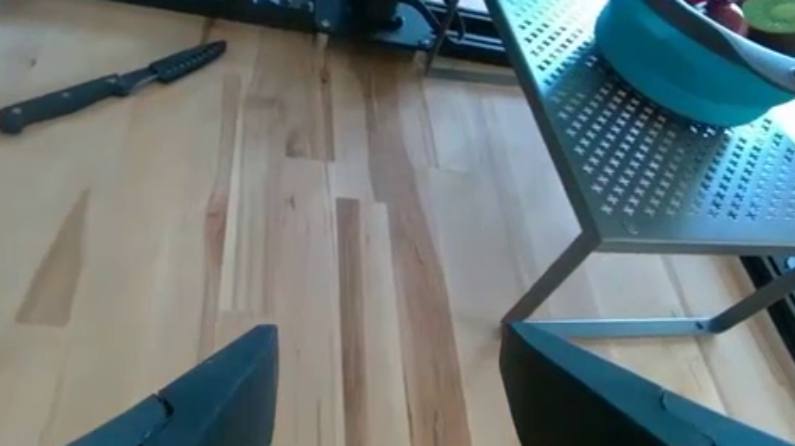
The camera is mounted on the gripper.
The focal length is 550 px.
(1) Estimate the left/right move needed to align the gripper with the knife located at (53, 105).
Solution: 0.250 m to the left.
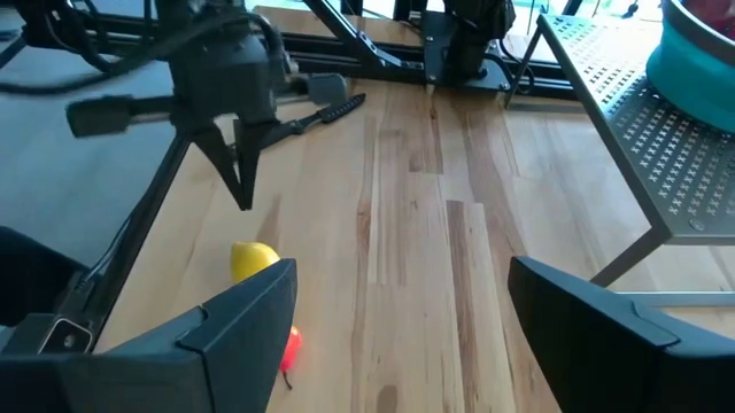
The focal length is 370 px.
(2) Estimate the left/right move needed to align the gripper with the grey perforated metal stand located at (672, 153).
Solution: 0.248 m to the right.
